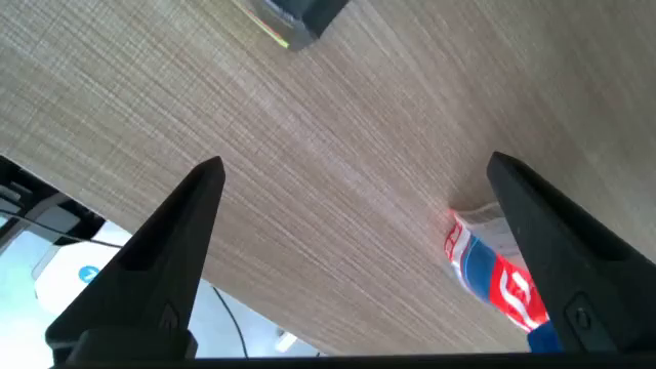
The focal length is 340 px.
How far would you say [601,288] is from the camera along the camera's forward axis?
69 millimetres

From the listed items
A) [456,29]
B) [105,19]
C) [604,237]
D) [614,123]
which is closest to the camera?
[604,237]

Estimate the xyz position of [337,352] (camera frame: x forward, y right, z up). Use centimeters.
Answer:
(28.3, 0.9, -14.4)

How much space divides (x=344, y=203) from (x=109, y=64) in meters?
0.169

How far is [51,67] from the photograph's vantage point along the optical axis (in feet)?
0.606

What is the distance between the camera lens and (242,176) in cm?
22.4

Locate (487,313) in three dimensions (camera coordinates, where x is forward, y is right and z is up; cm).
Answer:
(30.5, 14.7, -11.9)

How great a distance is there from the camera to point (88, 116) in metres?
0.196

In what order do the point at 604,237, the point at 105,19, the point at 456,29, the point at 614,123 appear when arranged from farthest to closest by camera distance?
1. the point at 614,123
2. the point at 456,29
3. the point at 105,19
4. the point at 604,237

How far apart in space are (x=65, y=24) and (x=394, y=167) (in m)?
0.212

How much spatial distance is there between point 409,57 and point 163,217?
0.182m

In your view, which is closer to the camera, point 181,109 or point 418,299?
point 181,109

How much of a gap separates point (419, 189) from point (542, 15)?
0.140 meters

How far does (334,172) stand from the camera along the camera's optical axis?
0.766 feet

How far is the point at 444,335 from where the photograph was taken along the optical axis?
1.012ft

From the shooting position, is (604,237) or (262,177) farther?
(262,177)

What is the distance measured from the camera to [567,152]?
0.258 m

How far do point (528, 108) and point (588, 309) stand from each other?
8.11 inches

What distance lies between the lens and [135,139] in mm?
205

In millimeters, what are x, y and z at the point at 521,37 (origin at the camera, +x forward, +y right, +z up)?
(221, 129, 97)

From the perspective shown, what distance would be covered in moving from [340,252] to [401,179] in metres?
0.072

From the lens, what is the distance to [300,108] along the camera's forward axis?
0.214 metres

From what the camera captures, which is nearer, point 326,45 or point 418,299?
point 326,45
